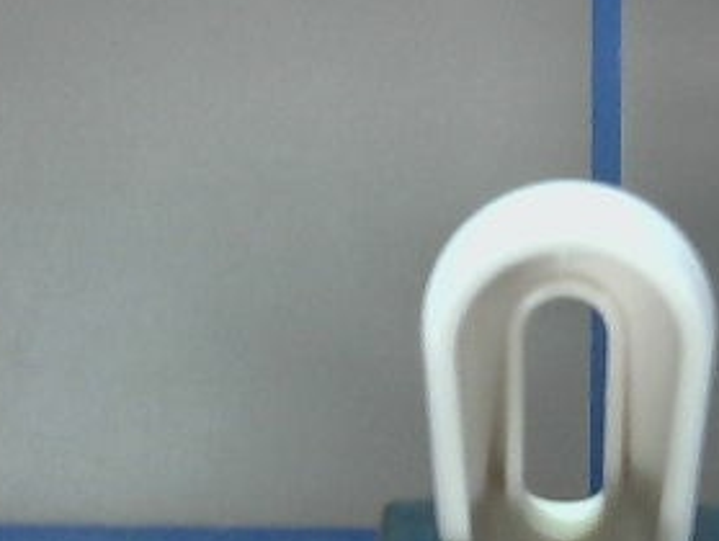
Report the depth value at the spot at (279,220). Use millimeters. 389 mm or so.
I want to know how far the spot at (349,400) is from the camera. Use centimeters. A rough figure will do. That's 39 cm.
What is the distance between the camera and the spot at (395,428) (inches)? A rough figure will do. 15 in, roughly.
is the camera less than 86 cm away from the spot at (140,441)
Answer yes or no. Yes.
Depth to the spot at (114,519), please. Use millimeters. About 407 mm.
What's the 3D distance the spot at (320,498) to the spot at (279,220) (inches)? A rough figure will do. Around 4 in, point to point.
